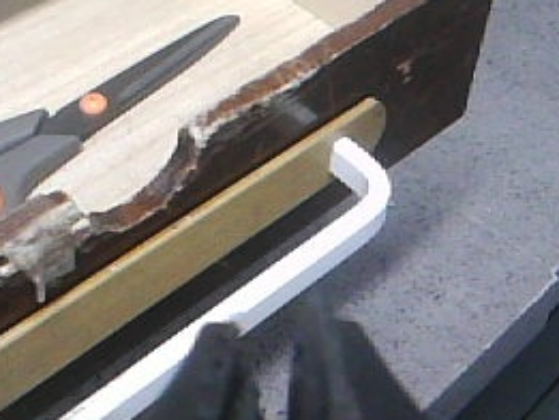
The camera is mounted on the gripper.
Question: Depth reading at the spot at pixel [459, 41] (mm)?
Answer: Approx. 366 mm.

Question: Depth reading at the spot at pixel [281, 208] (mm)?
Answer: Approx. 334 mm.

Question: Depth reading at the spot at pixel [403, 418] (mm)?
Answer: Approx. 94 mm.

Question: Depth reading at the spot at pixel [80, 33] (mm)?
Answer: Approx. 424 mm.

